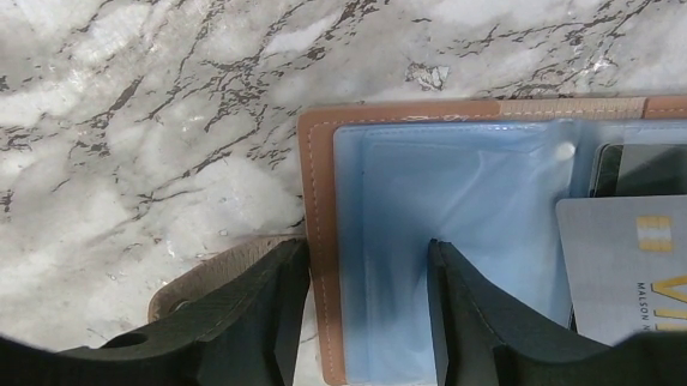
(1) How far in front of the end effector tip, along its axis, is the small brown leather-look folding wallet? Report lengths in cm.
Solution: 2.1 cm.
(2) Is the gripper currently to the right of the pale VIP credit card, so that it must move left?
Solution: No.
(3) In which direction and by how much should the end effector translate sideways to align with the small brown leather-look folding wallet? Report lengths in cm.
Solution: 1.3 cm to the left.
